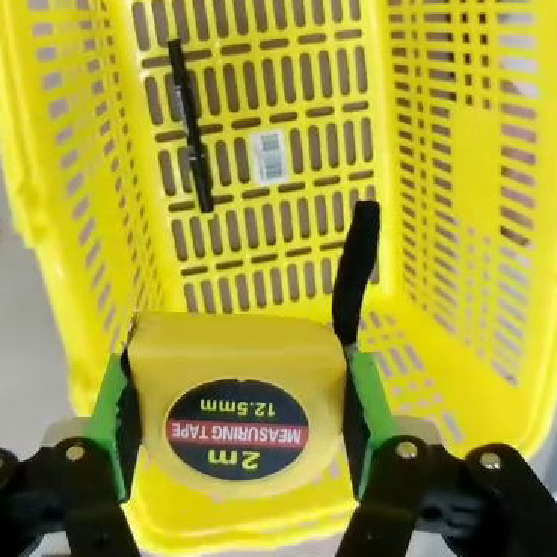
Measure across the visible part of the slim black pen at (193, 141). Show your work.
True size ≈ 12.4 cm
Edges: (172, 40), (208, 211)
Apparent size = √((208 − 172)² + (211 − 40)²) = 175 px
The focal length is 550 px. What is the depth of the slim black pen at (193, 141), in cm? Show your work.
Depth = focal length × true size ÷ apparent size = 550 × 12.4 ÷ 175 = 39.0 cm
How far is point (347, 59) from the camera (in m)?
0.384
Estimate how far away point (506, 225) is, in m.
0.290
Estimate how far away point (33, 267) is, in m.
0.411
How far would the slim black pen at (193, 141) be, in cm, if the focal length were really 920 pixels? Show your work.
Depth = focal length × true size ÷ apparent size = 920 × 12.4 ÷ 175 = 65.2 cm
